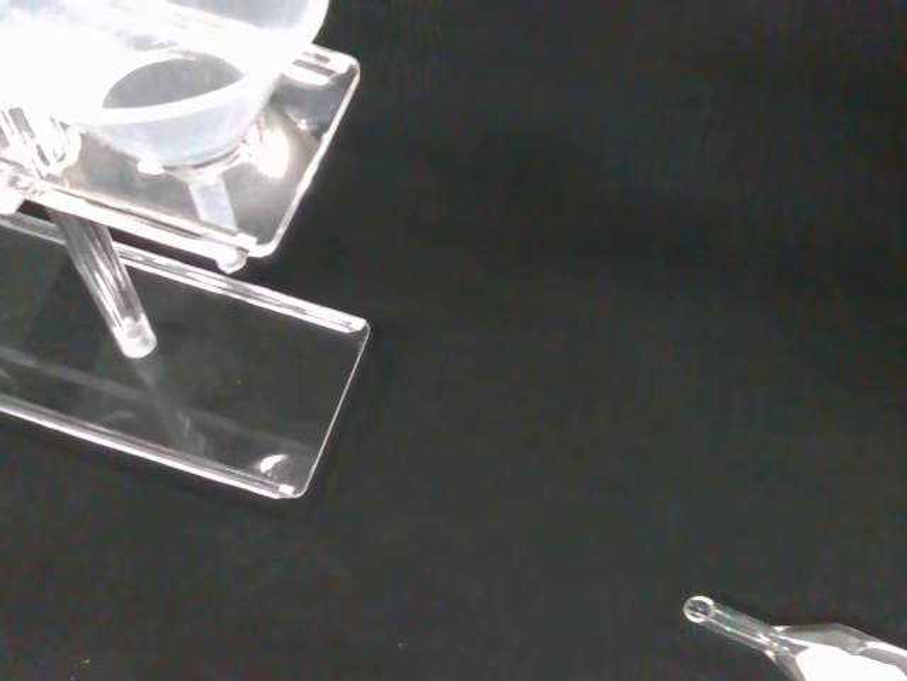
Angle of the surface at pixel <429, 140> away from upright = 90°
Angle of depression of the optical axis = 61°
